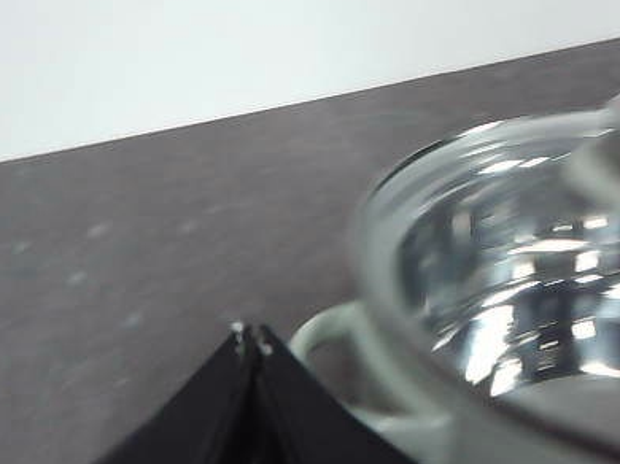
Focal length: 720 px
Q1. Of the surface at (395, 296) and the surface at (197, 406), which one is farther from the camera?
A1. surface at (395, 296)

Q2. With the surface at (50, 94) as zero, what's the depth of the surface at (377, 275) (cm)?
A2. -44.5

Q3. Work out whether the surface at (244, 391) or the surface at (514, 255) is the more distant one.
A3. surface at (514, 255)

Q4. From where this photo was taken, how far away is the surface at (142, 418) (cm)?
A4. 41.9

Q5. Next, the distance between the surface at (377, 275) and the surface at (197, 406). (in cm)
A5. 19.5

